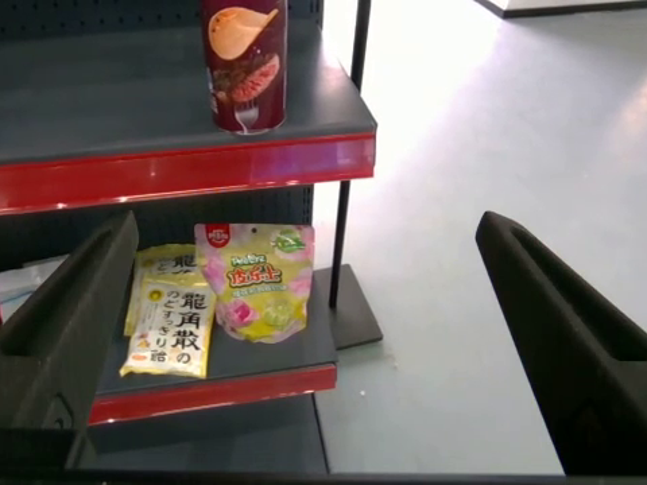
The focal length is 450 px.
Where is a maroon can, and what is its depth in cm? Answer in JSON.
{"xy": [243, 22], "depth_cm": 32.3}
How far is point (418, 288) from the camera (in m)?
1.51
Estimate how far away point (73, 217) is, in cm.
81.0
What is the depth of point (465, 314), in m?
1.44
